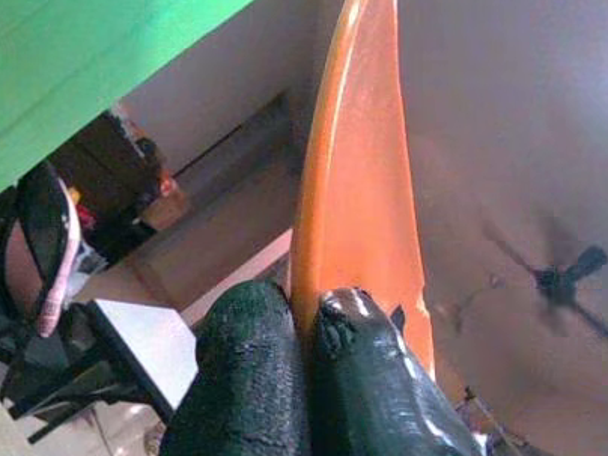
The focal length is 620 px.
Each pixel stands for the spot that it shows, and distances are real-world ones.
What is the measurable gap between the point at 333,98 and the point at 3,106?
37.6 centimetres

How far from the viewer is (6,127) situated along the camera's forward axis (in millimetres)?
426

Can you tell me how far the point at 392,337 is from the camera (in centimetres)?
7.9

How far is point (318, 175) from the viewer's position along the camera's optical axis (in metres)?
0.088

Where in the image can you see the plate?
(361, 176)

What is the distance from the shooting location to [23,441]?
1.511ft

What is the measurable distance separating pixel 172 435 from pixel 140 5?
0.416 m

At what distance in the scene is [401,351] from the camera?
77 mm

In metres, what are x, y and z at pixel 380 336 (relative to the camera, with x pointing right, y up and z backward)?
(0.010, -0.014, -0.078)

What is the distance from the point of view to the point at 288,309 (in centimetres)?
8.4

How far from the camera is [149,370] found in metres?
0.946

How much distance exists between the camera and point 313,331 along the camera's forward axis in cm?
8.3

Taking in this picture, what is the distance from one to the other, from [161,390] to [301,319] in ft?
2.981

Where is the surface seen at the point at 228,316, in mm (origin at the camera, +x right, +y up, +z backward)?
(-10, -12, -79)

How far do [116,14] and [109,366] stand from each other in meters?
0.685
